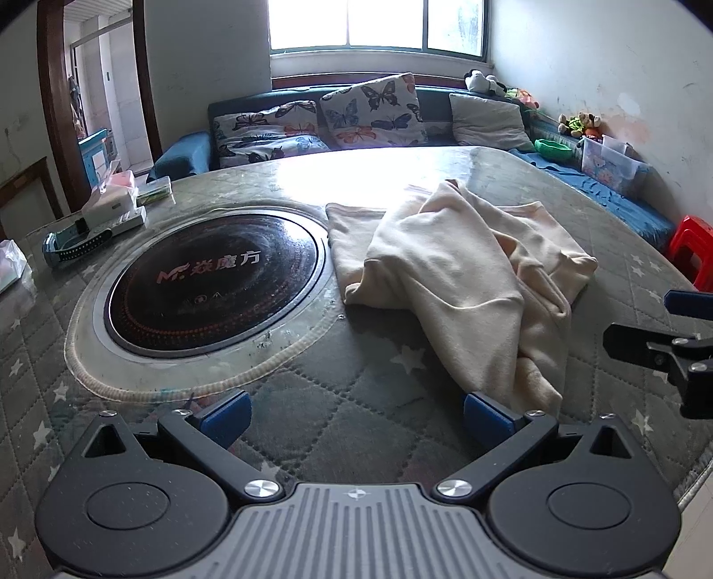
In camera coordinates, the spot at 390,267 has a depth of 24 cm.
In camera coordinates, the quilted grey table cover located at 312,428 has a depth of 18 cm.
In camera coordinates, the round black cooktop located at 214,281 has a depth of 29 cm.
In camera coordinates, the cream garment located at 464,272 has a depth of 24 cm.
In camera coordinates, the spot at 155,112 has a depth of 149 cm.
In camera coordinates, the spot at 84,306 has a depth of 26 cm.
